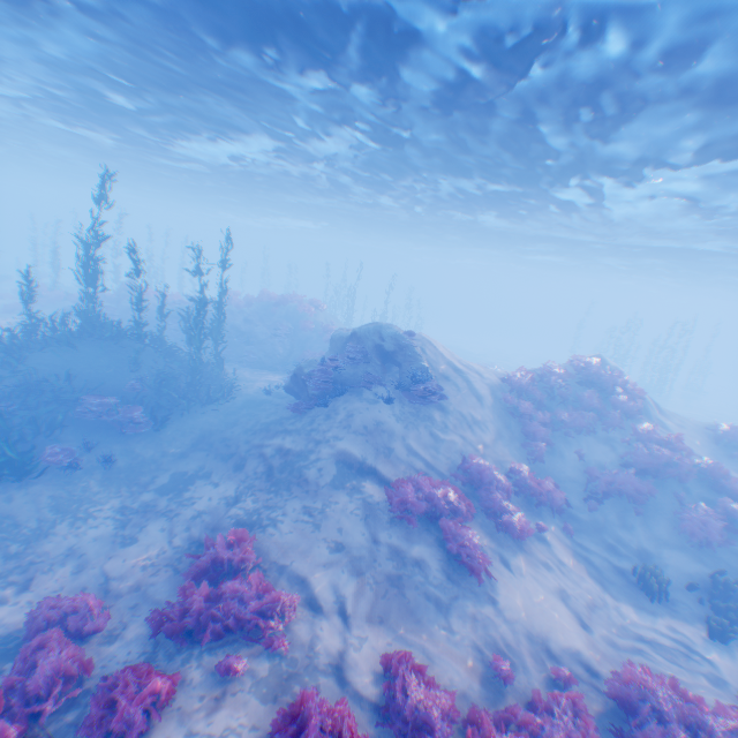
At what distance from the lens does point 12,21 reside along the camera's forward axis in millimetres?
12211

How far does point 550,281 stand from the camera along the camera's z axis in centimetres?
7719

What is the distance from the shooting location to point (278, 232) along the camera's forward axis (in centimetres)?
7100

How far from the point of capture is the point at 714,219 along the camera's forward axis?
19969mm

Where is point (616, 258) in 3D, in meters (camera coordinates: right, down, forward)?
(24.76, -11.02, 36.94)

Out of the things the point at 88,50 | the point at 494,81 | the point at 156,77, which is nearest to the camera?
the point at 494,81

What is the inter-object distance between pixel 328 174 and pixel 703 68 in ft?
64.0

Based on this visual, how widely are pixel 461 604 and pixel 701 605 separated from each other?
25.6ft

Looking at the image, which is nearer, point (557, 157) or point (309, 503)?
point (309, 503)

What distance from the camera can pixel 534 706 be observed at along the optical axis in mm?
6500

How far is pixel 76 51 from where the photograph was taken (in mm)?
13484

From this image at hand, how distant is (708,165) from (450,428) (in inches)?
548

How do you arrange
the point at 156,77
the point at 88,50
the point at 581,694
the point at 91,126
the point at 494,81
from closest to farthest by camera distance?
1. the point at 581,694
2. the point at 494,81
3. the point at 88,50
4. the point at 156,77
5. the point at 91,126

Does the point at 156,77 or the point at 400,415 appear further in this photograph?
the point at 156,77

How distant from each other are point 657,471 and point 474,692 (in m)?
11.3

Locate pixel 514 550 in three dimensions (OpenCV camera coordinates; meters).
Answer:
(3.99, 4.97, 10.09)

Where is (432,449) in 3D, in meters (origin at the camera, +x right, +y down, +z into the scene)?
(2.17, 2.71, 12.50)

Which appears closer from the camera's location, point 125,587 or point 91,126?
point 125,587

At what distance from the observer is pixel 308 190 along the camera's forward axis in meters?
30.1

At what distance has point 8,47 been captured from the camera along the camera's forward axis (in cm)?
1413

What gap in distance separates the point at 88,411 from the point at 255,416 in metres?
5.81

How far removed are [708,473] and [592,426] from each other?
3.95 m

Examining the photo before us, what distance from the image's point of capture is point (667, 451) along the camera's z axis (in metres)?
13.7
